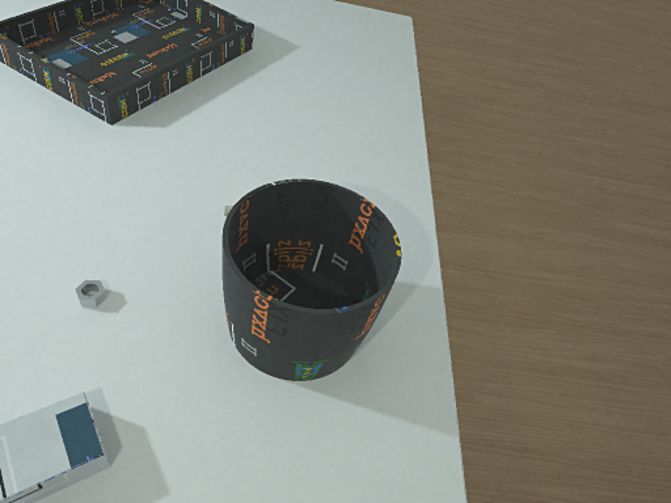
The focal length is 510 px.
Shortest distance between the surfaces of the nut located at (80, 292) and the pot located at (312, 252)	4 inches
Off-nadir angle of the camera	43 degrees
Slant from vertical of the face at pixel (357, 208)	1 degree
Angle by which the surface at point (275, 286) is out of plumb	90 degrees
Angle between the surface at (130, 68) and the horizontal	0 degrees
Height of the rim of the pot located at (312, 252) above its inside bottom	4 inches
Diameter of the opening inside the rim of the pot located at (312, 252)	5 inches
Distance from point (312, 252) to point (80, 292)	7 inches
